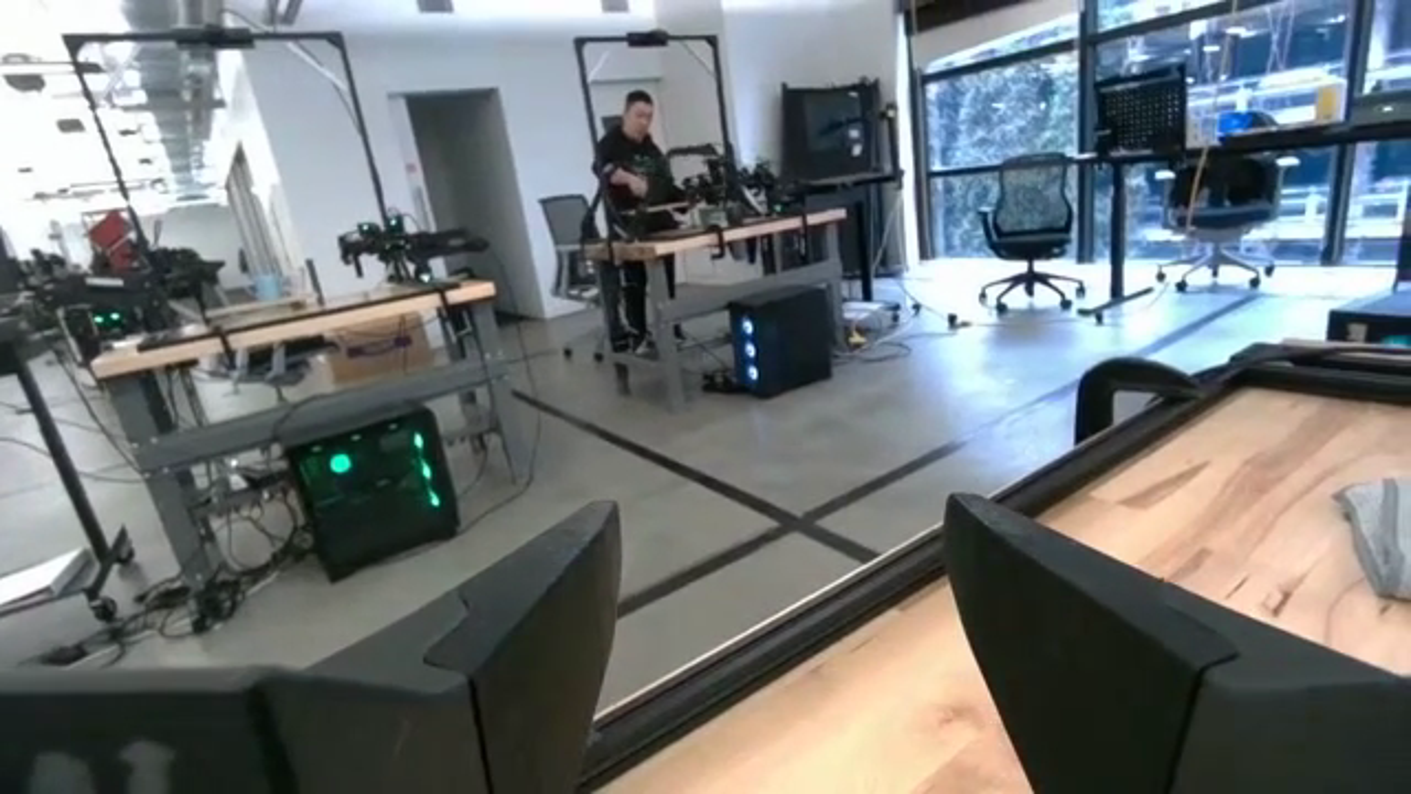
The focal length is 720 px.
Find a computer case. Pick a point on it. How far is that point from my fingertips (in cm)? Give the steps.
Where the fingertips would meet: pixel (779, 529), depth ≈ 11.0 cm
Computer case: pixel (781, 320), depth ≈ 351.2 cm
Forward = object depth - fingertip depth = 351.2 - 11.0 = 340.2 cm
Right of the fingertips ≈ 32.7 cm
Down from the fingertips ≈ -42.9 cm
Straight-line distance = sqrt(forward^2 + right^2 + down^2) = sqrt(340.2^2 + 32.7^2 + (-42.9)^2) = 344.4 cm
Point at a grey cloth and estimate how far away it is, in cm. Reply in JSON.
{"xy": [1374, 503], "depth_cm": 43.1}
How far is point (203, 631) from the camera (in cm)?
217.9
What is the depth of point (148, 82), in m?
3.833
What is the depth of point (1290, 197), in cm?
393.2
